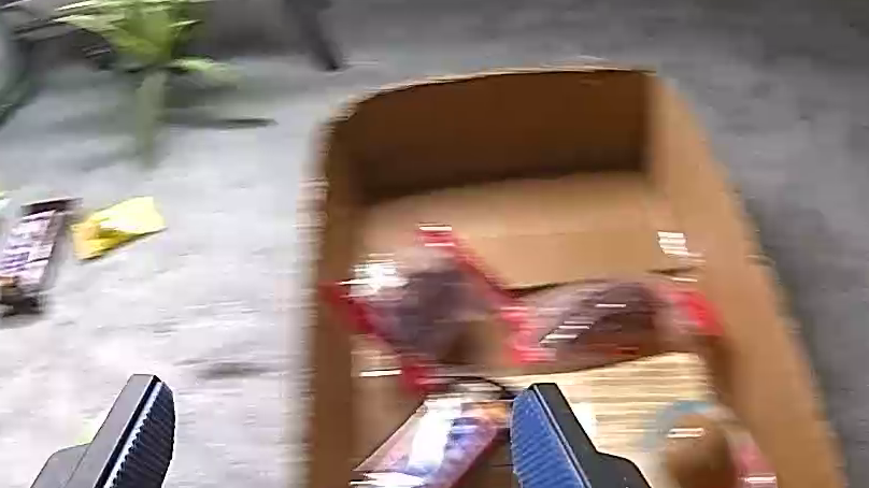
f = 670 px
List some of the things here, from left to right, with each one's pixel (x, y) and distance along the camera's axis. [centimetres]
- yellow candy packet: [95, 235], 37.9 cm
- red snack package: [423, 302], 26.1 cm
- red snack package: [607, 321], 23.9 cm

